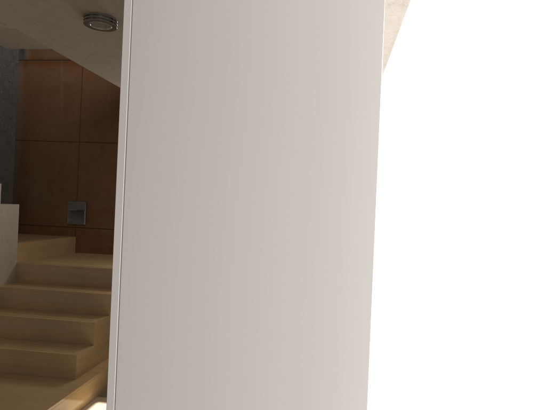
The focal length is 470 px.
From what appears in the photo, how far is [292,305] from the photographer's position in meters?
1.06

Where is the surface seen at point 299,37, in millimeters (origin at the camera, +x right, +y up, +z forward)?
(60, 374, 1057)

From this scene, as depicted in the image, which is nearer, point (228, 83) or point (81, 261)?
point (228, 83)

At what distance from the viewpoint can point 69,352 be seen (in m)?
3.57

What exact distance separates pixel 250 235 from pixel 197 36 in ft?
1.55

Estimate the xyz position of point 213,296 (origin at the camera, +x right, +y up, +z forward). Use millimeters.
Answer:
(-136, -208, 1078)

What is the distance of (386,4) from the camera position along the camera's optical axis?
2.22 meters

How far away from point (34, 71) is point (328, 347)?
558 cm

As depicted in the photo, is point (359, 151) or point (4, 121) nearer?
point (359, 151)

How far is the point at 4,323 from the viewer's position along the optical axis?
3.86 m

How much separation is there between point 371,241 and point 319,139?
9.9 inches

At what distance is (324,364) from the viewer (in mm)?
1044

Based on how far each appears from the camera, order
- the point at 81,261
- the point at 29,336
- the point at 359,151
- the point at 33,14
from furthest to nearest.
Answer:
the point at 81,261, the point at 29,336, the point at 33,14, the point at 359,151

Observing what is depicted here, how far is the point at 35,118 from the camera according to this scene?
17.9 feet

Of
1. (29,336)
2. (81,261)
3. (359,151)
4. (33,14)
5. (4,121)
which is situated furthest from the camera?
(4,121)

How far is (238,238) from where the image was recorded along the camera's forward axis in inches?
42.2

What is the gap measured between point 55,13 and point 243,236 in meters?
2.11

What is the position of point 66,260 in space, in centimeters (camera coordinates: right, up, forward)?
(-204, -55, 466)

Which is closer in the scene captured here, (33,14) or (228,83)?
(228,83)

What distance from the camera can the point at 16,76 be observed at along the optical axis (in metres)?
5.45

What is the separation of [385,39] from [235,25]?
1.85 m

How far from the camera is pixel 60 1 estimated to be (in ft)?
7.74

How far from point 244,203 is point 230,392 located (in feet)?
1.41
